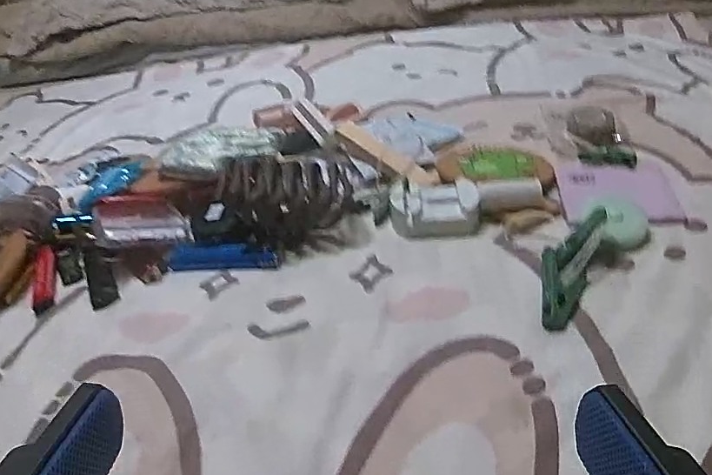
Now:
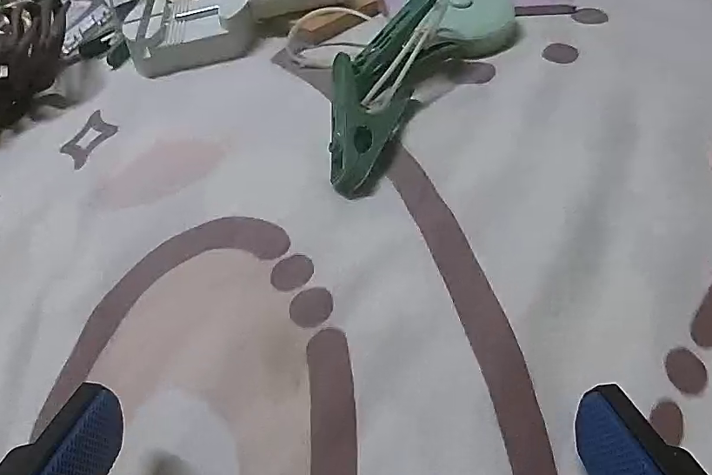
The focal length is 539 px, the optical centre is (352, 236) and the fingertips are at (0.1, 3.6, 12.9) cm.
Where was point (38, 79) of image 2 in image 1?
[316, 221]
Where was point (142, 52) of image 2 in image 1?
[404, 221]
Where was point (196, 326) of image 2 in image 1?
[467, 391]
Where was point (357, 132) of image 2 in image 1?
[558, 296]
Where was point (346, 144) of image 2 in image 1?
[552, 302]
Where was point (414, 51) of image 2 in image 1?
[591, 250]
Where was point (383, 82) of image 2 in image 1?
[571, 266]
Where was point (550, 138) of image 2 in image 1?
[665, 310]
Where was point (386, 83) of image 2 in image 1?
[573, 267]
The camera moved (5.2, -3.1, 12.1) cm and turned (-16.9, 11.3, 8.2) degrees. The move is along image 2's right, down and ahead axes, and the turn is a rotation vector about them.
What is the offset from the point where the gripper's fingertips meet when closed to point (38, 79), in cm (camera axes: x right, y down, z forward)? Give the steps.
Match in image 1: (316, 221)
Lens distortion: too large to triangulate
Estimated depth ~ 21.8 cm
Right of the camera ~ -15.0 cm
Down from the camera ~ -7.5 cm
From the fingertips = (right, down, depth) - fingertips = (-15.0, -7.5, 21.8) - (0.1, 3.6, 12.9) = (-15.1, -11.1, 8.9) cm
Would closing now pinch that exact spot? no
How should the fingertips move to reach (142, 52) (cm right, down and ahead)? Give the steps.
Match in image 1: (404, 221)
Lens distortion: too large to triangulate
Estimated depth ~ 22.2 cm
Right of the camera ~ -9.6 cm
Down from the camera ~ -8.4 cm
From the fingertips = (right, down, depth) - fingertips = (-9.6, -8.4, 22.2) - (0.1, 3.6, 12.9) = (-9.7, -12.0, 9.3) cm
Would closing now pinch that exact spot? no
